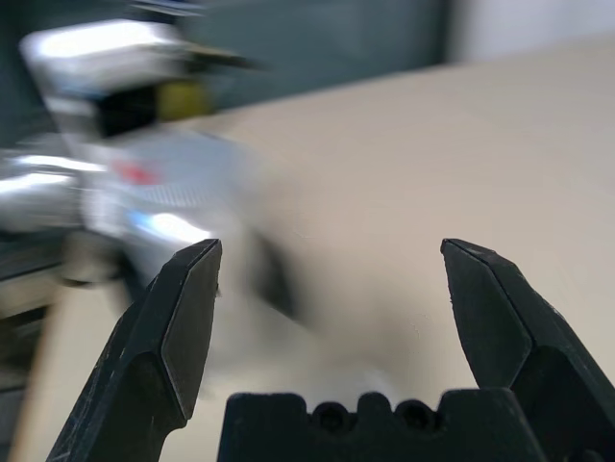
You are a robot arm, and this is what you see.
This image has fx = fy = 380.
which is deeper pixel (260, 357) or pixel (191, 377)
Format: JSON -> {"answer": "pixel (260, 357)"}
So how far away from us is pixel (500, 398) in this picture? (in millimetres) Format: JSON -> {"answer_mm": 62}
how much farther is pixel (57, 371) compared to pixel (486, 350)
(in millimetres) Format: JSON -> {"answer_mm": 209}
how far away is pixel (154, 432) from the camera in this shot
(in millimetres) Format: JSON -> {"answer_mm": 77}
